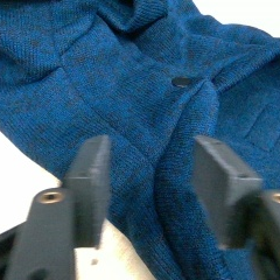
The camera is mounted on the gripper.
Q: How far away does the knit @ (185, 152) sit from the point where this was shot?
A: Roughly 13 cm
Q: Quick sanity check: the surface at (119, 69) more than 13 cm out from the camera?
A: Yes
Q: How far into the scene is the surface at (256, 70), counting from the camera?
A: Roughly 19 cm
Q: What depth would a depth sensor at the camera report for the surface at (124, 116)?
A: Roughly 17 cm
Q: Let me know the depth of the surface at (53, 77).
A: Roughly 18 cm
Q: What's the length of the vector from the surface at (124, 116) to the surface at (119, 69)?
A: Roughly 4 cm
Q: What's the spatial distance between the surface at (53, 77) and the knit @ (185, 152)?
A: Roughly 11 cm
